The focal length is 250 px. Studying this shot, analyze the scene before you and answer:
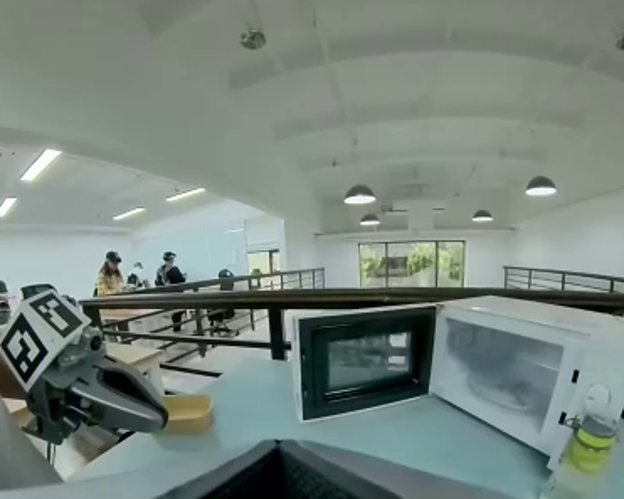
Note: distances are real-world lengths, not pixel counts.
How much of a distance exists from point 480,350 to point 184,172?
10.260ft

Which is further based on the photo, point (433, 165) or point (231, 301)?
point (433, 165)

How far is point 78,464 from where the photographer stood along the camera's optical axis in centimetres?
82.2

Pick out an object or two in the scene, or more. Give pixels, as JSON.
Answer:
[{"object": "yellow container", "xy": [187, 414]}]

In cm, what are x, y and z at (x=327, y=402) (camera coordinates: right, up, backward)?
(3.9, -32.6, -48.3)

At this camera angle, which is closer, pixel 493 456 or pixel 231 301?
pixel 493 456

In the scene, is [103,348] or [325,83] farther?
[325,83]

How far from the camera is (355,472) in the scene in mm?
62

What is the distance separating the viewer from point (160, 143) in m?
2.380

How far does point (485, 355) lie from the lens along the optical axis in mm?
502

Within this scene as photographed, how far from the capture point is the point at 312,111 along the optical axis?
3.797m

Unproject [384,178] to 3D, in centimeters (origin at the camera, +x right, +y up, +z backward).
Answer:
(159.1, 158.7, -570.3)

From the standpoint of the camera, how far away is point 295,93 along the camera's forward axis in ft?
11.213

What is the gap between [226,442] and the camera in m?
0.403

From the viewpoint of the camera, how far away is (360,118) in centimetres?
398.9

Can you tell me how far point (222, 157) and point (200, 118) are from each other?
0.604 m

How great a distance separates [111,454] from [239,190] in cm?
374.2

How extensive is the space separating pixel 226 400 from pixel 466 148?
561.0 centimetres
